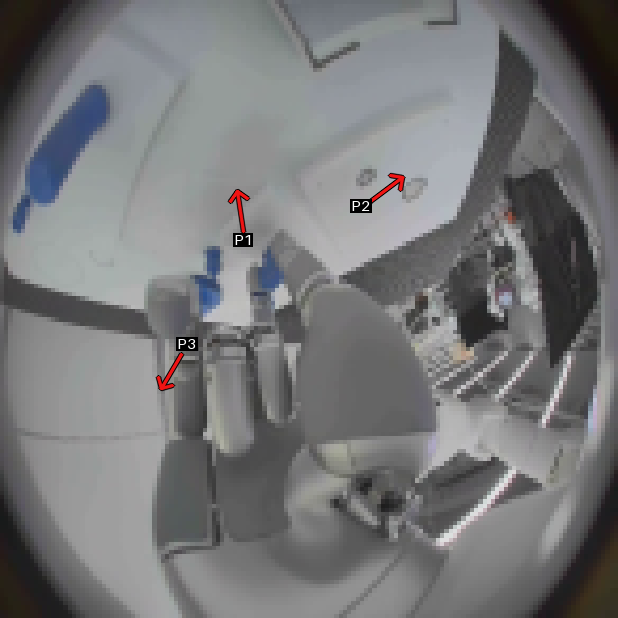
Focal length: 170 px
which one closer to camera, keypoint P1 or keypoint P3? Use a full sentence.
Between keypoint P1 and keypoint P3, the one more in the foreground is keypoint P1.
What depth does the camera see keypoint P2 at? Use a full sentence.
The distance between the camera and keypoint P2 comes out to 4.0 inches.
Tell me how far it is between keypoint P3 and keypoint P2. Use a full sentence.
The distance from keypoint P3 to keypoint P2 is 40.5 inches.
